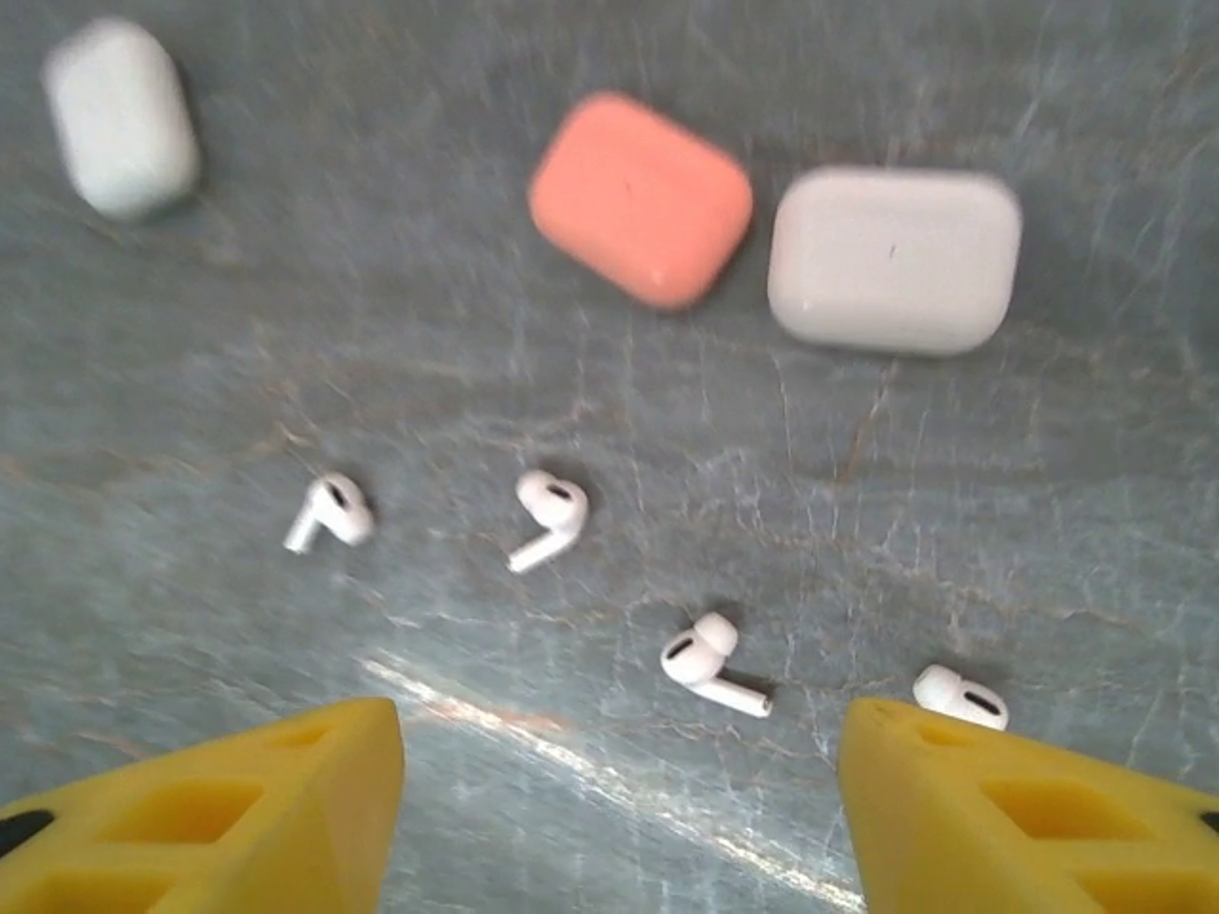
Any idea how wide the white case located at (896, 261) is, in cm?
It's about 5.8 cm across.

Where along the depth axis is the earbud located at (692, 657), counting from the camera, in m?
That's 0.201 m.

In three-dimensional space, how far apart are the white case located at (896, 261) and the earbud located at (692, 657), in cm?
Close to 11.5 cm.

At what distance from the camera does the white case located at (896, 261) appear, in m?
Close to 0.183 m.

